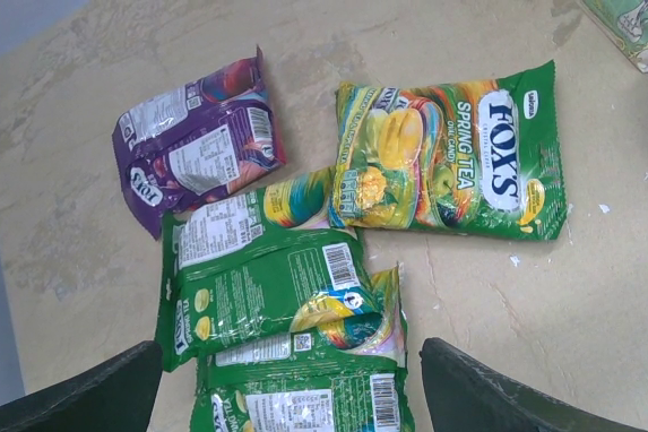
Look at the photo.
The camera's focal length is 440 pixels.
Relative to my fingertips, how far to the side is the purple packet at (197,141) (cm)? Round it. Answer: left: 9 centimetres
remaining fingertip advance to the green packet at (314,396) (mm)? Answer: approx. 53 millimetres
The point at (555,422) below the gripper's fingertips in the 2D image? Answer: yes
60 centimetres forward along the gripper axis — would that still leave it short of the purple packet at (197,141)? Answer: no
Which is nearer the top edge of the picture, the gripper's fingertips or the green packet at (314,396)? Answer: the gripper's fingertips
